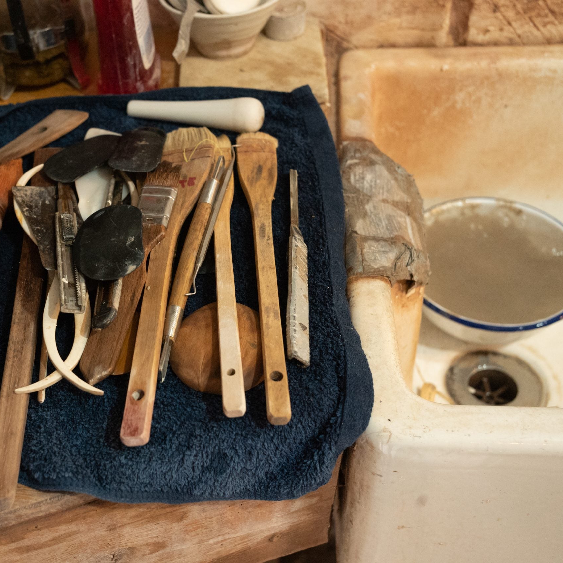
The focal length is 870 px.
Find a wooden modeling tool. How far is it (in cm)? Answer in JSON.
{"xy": [18, 371], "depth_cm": 65.0}
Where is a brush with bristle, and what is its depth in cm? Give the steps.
Pixel: (158, 279)
Edge pixels: (128, 444), (196, 127)
Span in the image = √((196 - 128)² + (444 - 127)²) = 324 px
Actual span ≈ 24.9 cm
Depth = focal length · actual span / span in the image = 870 · 24.9 / 324 = 66.9 cm
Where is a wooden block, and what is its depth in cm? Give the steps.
Pixel: (266, 66)
Edge pixels: (180, 73), (324, 61)
Span in the image = √((324 - 180)² + (73 - 61)²) = 144 px
Actual span ≈ 15.6 cm
Depth = focal length · actual span / span in the image = 870 · 15.6 / 144 = 94.2 cm
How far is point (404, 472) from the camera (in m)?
0.651
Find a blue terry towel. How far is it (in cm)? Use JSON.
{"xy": [179, 408], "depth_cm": 64.6}
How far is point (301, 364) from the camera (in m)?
0.649
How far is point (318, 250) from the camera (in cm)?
72.9
